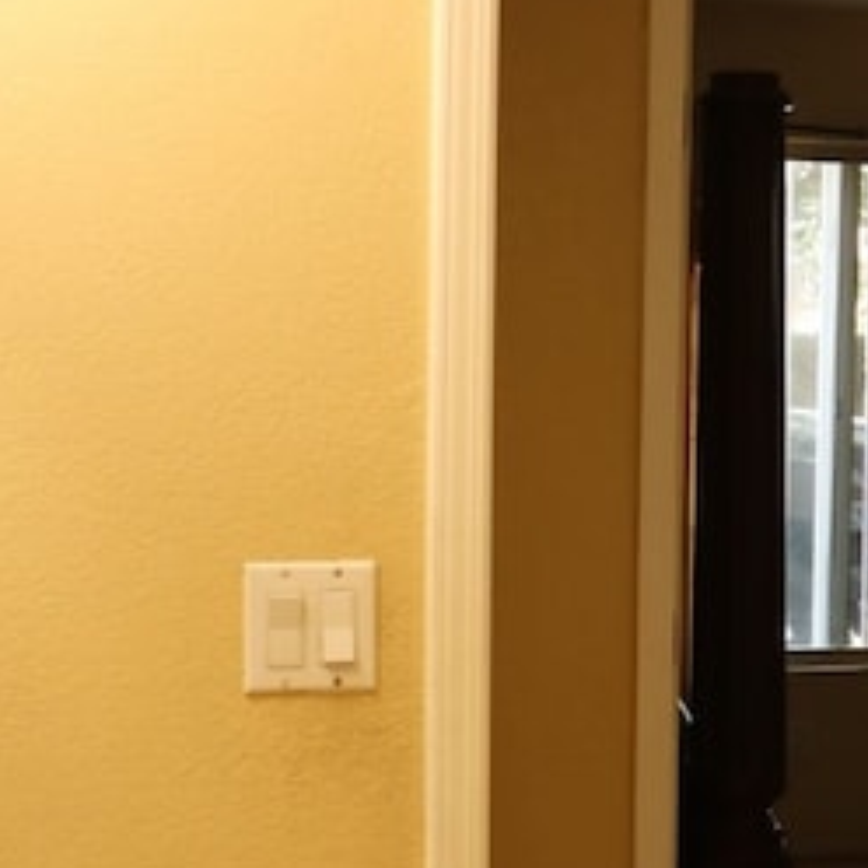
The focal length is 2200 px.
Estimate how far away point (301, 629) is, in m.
2.021
